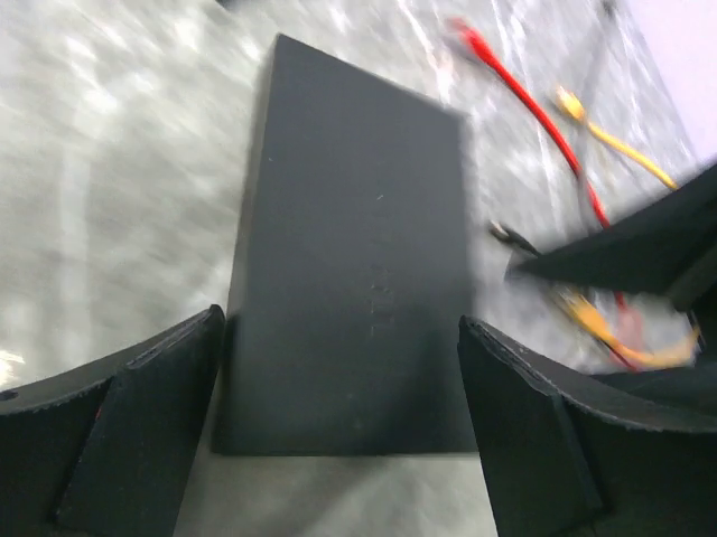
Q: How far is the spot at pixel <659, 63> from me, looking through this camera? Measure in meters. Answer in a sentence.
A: In this image, the depth of the spot at pixel <659, 63> is roughly 0.611 metres.
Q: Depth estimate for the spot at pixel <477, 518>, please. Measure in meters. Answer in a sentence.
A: Looking through the camera, the spot at pixel <477, 518> is about 0.197 metres away.
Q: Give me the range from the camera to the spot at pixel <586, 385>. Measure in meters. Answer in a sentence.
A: Along the camera's viewing axis, the spot at pixel <586, 385> is 0.087 metres out.
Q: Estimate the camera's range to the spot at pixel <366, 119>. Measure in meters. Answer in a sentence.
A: The camera is separated from the spot at pixel <366, 119> by 0.183 metres.
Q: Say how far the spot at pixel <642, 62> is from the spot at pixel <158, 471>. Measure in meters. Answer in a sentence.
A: The actual distance between the spot at pixel <642, 62> and the spot at pixel <158, 471> is close to 0.697 metres.
